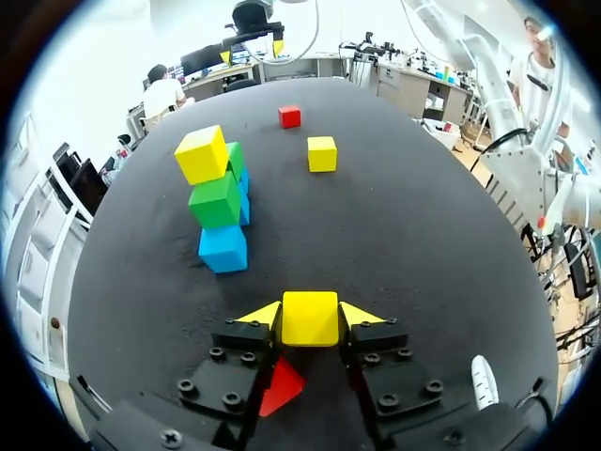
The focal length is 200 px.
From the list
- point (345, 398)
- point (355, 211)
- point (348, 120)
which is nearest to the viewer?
point (345, 398)

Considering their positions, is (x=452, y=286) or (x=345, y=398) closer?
(x=345, y=398)

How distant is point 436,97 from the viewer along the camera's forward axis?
146.6 cm

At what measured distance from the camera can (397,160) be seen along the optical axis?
239 millimetres

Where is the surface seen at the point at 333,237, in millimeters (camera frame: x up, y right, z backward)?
(-6, 21, -169)

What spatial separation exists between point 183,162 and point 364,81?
98.15 inches

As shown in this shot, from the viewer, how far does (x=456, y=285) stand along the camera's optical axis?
0.134 meters

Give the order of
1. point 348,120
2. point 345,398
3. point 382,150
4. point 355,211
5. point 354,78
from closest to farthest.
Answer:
point 345,398 < point 355,211 < point 382,150 < point 348,120 < point 354,78

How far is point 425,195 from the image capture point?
19.8cm

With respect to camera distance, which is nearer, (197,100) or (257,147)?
(257,147)

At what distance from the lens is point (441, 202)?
192 mm

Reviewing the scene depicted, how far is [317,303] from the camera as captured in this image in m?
0.099

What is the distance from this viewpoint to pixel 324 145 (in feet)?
0.668

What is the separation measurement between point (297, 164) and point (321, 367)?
21.3cm

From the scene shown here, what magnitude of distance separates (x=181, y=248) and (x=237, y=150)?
109 mm

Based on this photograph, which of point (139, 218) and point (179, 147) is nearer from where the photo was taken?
point (179, 147)

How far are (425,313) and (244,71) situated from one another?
95.70 inches

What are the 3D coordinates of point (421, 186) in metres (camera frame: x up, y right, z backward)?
(0.052, 0.134, -0.208)

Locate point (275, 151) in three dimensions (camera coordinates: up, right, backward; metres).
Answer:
(0.108, -0.047, -0.255)

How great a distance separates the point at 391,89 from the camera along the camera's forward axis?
4.752 ft

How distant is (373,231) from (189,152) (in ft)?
0.525

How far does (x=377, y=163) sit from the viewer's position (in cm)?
23.3
